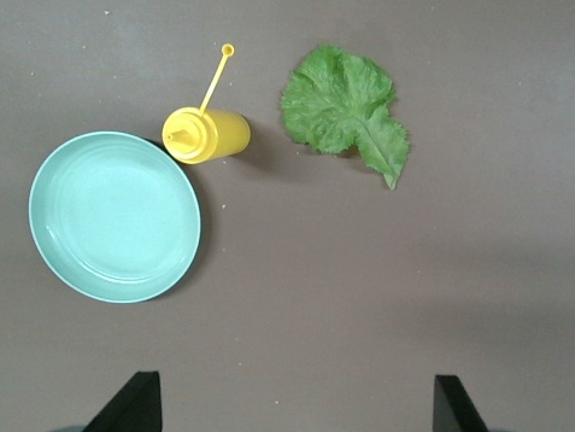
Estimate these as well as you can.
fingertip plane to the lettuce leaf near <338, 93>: 37 cm
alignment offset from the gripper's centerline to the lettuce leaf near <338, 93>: 2 cm to the right and 15 cm up
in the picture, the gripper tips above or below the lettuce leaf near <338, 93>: below
